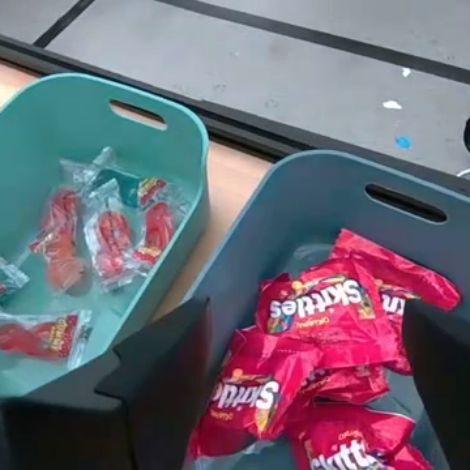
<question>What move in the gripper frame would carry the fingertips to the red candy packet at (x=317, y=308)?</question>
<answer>Right 0.7in; down 2.6in; forward 4.5in.</answer>
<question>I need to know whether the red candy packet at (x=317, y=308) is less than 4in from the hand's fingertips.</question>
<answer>No.</answer>
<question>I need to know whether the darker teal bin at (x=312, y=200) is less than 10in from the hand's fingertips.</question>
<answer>Yes.</answer>
